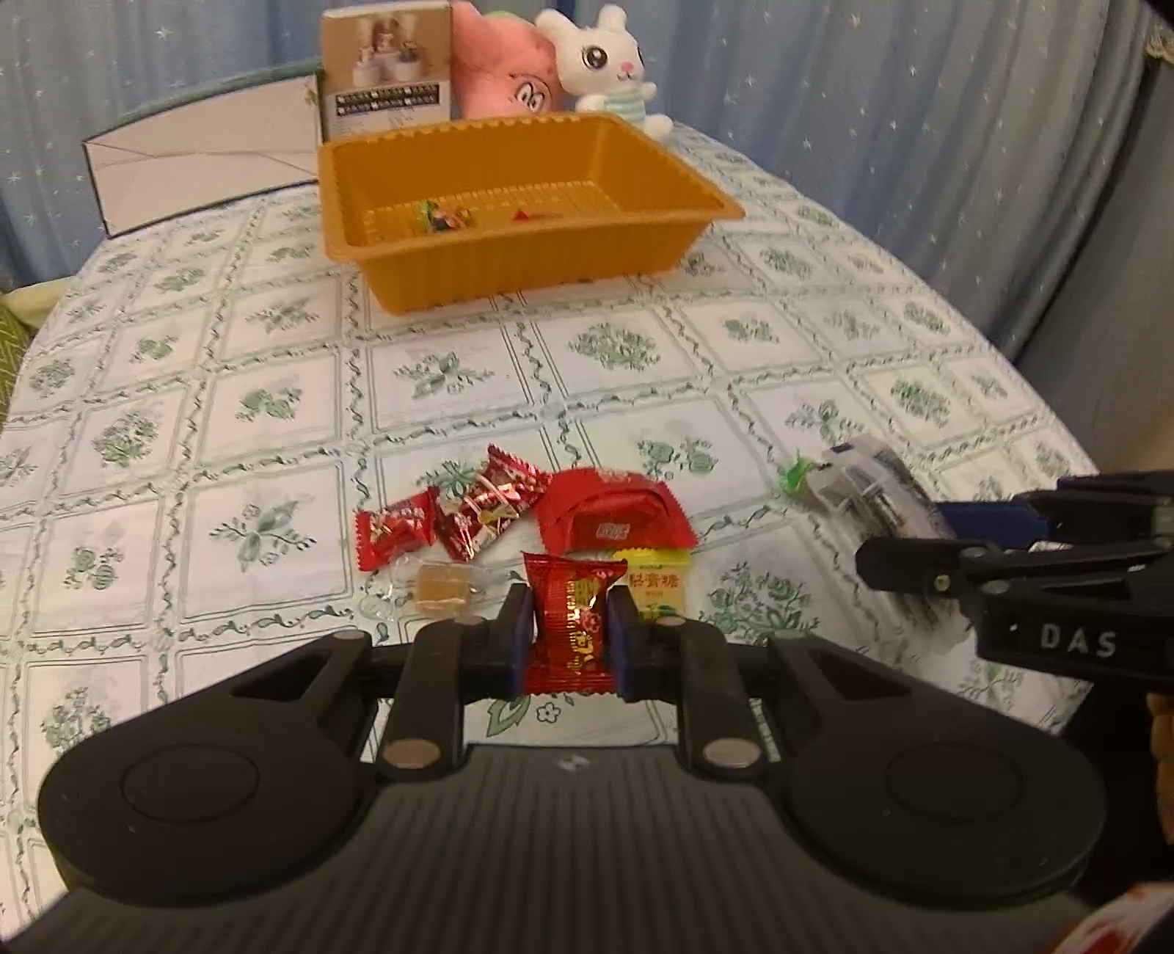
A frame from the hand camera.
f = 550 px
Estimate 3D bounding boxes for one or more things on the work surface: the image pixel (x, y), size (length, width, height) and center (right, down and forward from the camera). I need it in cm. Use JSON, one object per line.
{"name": "red snack package", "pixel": [405, 525], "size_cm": [3.7, 2.7, 2.0], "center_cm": [-7.8, 2.3, 21.4]}
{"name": "red snack package", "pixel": [581, 508], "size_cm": [6.3, 3.0, 3.0], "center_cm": [1.2, 1.7, 22.4]}
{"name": "red snack package", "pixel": [508, 486], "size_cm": [4.8, 2.9, 1.6], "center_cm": [-4.1, 1.4, 22.8]}

